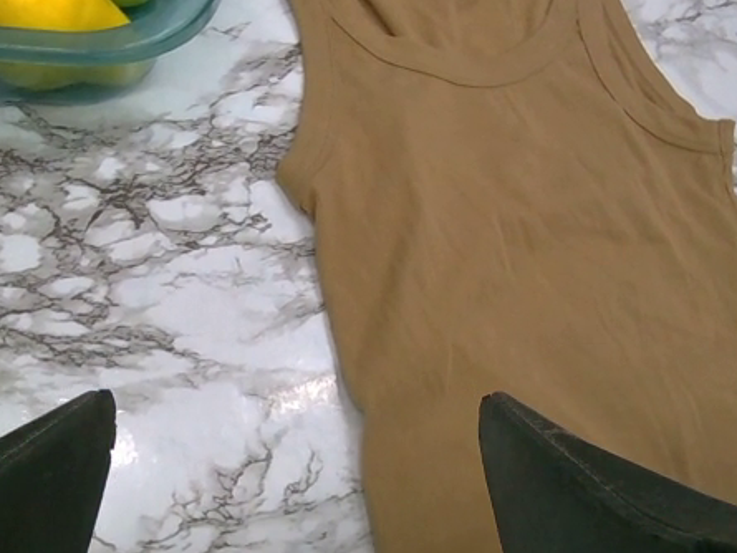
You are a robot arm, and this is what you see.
[INFO] depth at the point at (545,379): 400 mm.
[INFO] further back: the point at (616,393) or the point at (245,325): The point at (616,393).
[INFO] sensor-to-point at (651,408) distance: 420 mm.
[INFO] the point at (666,325) depth: 448 mm.
[INFO] the point at (353,96) z-depth: 423 mm.
[INFO] the point at (303,126) observed depth: 404 mm.
